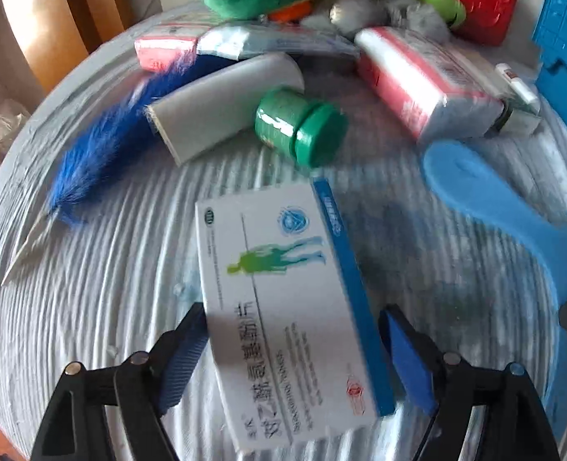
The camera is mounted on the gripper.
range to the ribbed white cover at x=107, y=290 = 4.9 inches
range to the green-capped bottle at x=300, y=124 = 5.0 inches
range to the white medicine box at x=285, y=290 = 4.2 inches
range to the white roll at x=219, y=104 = 5.3 inches
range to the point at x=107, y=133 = 5.1 inches
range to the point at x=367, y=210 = 5.5 inches
